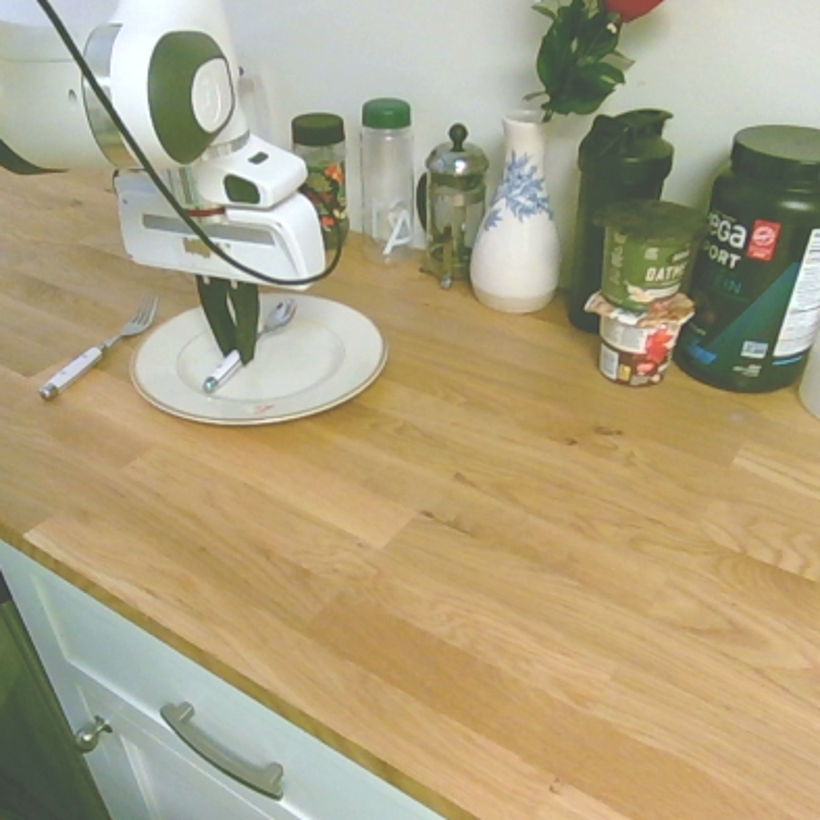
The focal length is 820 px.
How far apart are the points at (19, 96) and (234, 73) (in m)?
0.169
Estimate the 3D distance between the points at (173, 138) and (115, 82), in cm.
4.8
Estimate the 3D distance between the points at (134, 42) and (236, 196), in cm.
14.8
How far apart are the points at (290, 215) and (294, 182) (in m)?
0.028
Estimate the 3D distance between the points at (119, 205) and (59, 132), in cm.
18.5
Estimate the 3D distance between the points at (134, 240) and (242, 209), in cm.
14.4
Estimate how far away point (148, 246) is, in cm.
76.3
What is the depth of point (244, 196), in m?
0.667
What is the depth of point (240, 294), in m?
0.763
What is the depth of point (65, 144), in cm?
57.1
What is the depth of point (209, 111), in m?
0.582
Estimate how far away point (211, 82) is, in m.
0.580
